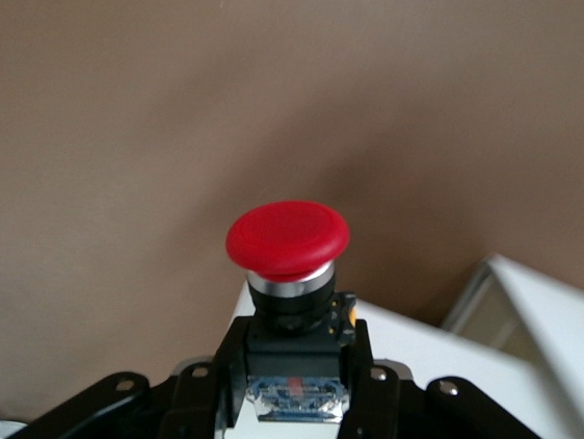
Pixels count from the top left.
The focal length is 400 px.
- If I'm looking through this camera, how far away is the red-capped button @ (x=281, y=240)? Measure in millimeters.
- 125 millimeters
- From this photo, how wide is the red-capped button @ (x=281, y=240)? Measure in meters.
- 0.038 meters
